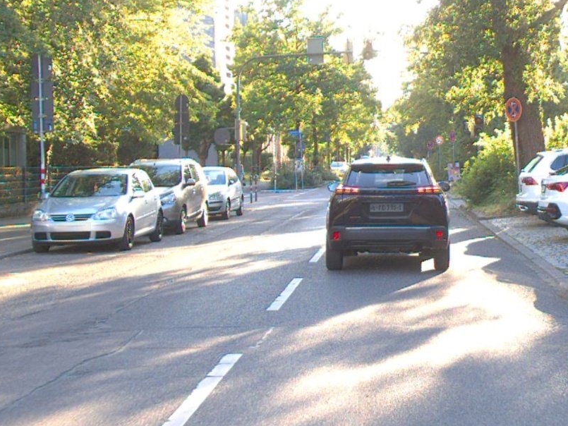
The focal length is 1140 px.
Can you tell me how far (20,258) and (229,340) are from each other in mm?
11256

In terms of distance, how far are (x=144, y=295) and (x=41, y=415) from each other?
257 inches

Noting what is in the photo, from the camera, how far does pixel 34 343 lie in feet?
34.2

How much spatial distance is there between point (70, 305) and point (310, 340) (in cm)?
430

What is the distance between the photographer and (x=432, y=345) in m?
9.62

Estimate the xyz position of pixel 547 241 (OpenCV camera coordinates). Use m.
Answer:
(4.80, 0.52, 20.48)

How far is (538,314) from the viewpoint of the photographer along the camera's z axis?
11.5 m

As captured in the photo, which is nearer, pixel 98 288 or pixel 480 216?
pixel 98 288

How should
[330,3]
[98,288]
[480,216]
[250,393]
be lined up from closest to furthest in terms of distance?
[250,393]
[98,288]
[480,216]
[330,3]

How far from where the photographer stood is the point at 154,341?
10.2 metres

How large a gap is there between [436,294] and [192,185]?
15.0 m

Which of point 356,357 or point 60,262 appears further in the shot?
point 60,262

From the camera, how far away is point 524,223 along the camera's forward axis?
25.8m

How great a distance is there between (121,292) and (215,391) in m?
6.73

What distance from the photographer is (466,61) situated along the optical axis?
1055 inches

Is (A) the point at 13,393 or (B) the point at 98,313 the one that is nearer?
(A) the point at 13,393

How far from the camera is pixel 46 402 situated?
7610 mm

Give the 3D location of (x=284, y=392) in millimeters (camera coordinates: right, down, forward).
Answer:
(8, 1145, 7755)

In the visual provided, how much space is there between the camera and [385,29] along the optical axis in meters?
30.6

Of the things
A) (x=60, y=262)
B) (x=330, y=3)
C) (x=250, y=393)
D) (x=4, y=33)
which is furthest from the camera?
(x=330, y=3)

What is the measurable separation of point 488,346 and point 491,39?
18175mm

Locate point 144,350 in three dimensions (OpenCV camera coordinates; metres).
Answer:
(-1.14, 1.08, 9.73)

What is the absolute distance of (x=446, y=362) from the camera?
28.3 feet
